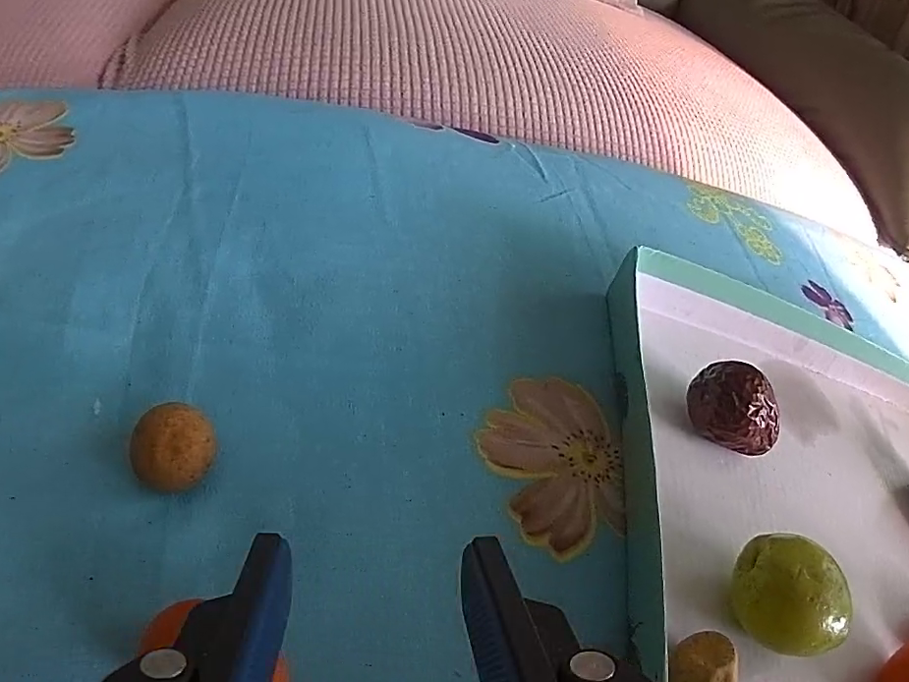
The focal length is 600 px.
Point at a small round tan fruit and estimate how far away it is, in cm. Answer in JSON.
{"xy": [171, 442], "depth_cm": 16.1}
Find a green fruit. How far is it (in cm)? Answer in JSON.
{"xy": [788, 584], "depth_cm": 14.7}
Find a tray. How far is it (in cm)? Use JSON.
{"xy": [864, 415], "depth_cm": 25.0}
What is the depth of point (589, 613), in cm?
17.0
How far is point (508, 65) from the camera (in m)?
0.390
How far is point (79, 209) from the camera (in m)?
0.228
